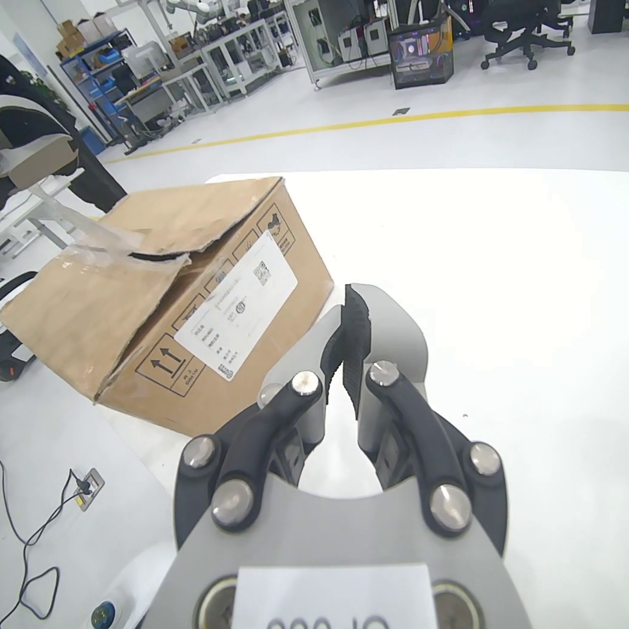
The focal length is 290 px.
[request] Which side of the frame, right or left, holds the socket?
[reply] left
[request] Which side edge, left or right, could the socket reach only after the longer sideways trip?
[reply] right
